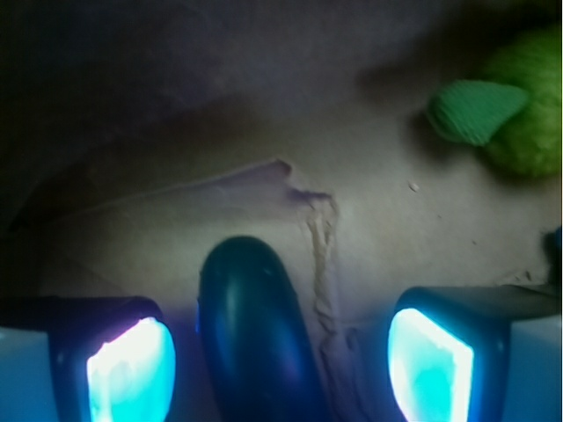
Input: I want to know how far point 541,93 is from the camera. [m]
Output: 0.061
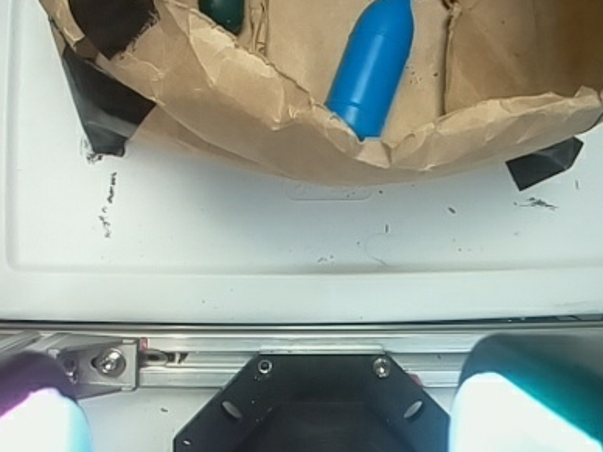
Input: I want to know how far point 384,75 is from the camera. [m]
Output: 0.264
